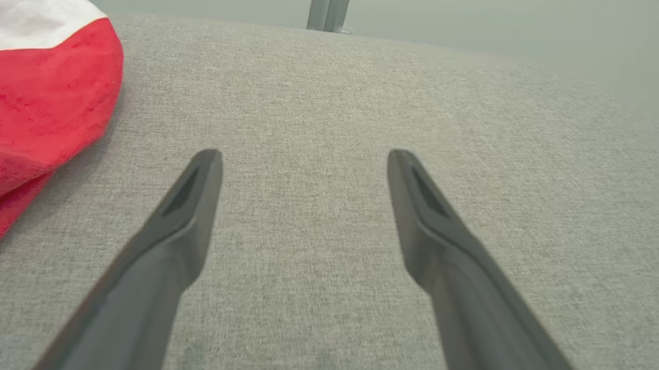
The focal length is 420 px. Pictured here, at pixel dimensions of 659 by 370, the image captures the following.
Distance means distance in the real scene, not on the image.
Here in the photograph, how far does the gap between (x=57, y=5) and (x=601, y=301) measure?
1.041ft

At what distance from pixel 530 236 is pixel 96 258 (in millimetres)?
206

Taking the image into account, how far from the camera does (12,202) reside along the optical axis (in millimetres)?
154

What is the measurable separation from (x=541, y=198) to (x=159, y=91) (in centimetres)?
23.6

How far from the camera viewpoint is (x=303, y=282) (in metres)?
0.176

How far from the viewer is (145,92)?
0.789 feet

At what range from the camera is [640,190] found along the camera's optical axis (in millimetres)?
278

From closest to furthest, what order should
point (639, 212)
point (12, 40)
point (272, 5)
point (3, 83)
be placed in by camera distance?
point (3, 83), point (12, 40), point (639, 212), point (272, 5)

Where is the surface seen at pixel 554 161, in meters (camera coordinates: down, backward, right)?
(-0.016, -0.278, 0.146)

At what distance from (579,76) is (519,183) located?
0.249 m

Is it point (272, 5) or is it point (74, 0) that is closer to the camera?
point (74, 0)

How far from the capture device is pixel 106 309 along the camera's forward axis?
6.4 centimetres

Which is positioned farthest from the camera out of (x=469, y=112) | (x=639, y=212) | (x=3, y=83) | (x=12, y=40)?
(x=469, y=112)

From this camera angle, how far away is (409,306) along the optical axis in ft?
0.593

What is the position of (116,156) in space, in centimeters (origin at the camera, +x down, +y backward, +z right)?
(-1.4, -19.8, -10.7)

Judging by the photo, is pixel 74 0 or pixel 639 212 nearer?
pixel 74 0

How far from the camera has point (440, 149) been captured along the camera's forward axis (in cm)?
26.1

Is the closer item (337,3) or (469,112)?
(469,112)

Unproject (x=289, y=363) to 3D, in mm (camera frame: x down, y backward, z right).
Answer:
(63, -154, -14)

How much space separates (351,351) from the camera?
163mm

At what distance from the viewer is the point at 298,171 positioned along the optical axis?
22.0cm

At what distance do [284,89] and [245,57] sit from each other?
5.5 cm

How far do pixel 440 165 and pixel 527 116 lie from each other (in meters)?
0.116
